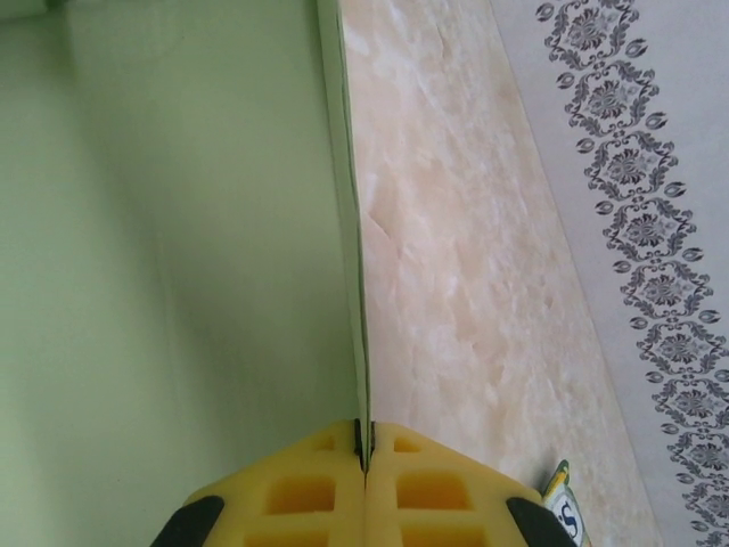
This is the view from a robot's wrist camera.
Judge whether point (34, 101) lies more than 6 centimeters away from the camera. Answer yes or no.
yes
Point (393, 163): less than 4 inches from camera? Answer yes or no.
no
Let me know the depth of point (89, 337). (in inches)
5.3 inches
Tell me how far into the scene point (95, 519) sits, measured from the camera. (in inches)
5.0 inches
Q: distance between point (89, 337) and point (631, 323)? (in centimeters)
45.7 centimeters
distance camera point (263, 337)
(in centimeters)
16.8 centimeters
